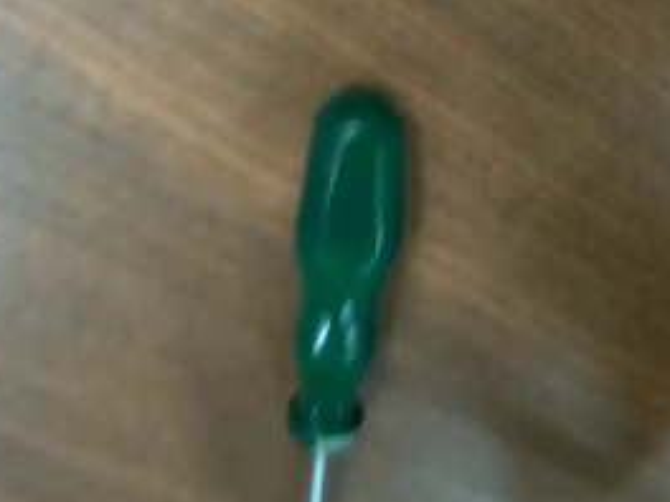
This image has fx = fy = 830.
Prompt: How far is the surface at (437,211) from me, looking through this camera? Reply in plain English.
Response: I'd estimate 15.9 cm.

Prompt: Distance of the surface at (232,31) relative to the surface at (19,110)? Reply in plain English.
Response: approx 4.1 cm

Prompt: As seen in the photo, which lies farther from the camera: the surface at (19,110) or the surface at (541,488)? Reply in plain English.
Response: It would be the surface at (541,488).

Prompt: Which of the surface at (531,467) and the surface at (232,31) is at the front, depth-wise? Reply in plain English.
Response: The surface at (232,31), I think.

